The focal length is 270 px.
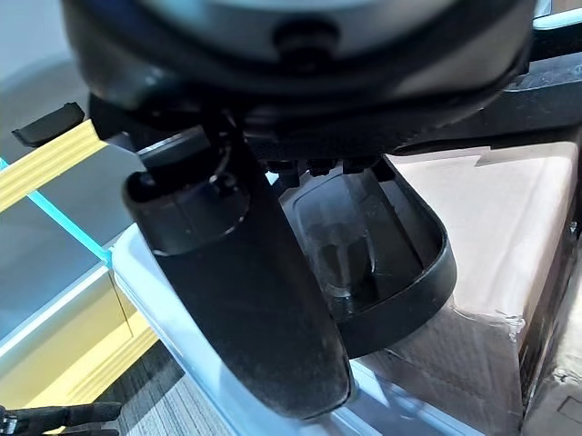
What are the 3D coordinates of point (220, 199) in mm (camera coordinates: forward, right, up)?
(61, -15, 6)

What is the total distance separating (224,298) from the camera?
0.233 feet

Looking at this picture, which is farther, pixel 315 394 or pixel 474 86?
pixel 315 394

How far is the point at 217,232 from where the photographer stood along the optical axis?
0.063 m

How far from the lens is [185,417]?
65.0 centimetres

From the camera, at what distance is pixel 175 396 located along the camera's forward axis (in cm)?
70.3

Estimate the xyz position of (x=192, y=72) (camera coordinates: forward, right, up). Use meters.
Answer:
(0.051, -0.018, 0.029)

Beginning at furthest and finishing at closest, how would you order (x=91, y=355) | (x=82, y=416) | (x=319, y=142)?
(x=91, y=355) → (x=82, y=416) → (x=319, y=142)

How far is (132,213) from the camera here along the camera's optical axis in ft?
0.199

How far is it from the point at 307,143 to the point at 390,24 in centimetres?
2.9

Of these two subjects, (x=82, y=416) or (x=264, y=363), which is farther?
(x=82, y=416)

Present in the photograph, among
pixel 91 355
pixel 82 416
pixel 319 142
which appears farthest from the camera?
pixel 91 355

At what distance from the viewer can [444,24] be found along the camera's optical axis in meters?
0.044

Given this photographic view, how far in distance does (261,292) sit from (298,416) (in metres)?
0.055

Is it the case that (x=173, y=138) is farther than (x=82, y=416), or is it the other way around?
(x=82, y=416)

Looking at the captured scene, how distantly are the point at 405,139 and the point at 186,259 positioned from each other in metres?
0.060

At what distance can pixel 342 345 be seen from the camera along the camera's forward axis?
91 mm

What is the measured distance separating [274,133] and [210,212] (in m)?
0.024

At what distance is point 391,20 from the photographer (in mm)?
44

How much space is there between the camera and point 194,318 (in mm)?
73

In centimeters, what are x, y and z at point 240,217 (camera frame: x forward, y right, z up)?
(6.4, -1.1, 0.2)

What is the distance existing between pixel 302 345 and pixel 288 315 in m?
0.013

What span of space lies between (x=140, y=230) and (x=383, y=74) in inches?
2.35
